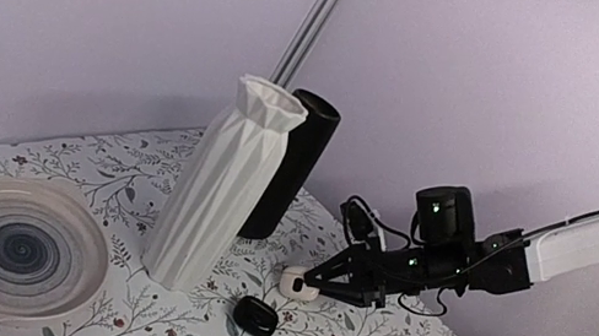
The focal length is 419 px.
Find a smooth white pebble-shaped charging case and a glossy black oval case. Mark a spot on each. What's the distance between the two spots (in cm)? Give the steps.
Smooth white pebble-shaped charging case: at (292, 283), depth ~ 53.6 cm
Glossy black oval case: at (255, 317), depth ~ 45.5 cm
Difference across the image ~ 5.2 cm
Depth difference = 53.6 - 45.5 = 8.1 cm
Straight-line distance = sqrt(difference across the image**2 + depth difference**2) = sqrt(5.2**2 + 8.1**2) = 9.6 cm
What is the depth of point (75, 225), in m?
0.436
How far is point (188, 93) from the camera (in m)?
0.705
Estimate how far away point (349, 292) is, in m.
0.491
